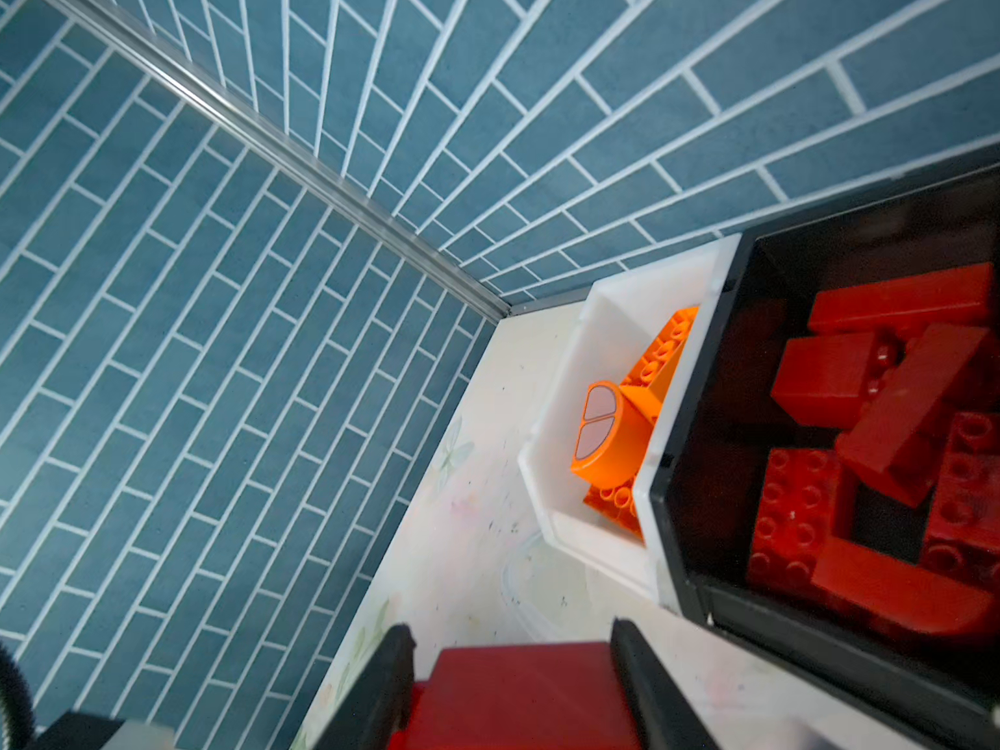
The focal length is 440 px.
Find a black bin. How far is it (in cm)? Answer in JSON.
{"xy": [991, 705], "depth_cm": 11.7}
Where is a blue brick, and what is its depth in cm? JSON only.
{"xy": [995, 102], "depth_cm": 20.6}
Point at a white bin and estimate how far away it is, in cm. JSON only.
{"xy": [636, 299], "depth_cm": 30.9}
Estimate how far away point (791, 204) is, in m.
0.309
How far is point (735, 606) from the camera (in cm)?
18.3
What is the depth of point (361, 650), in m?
0.553
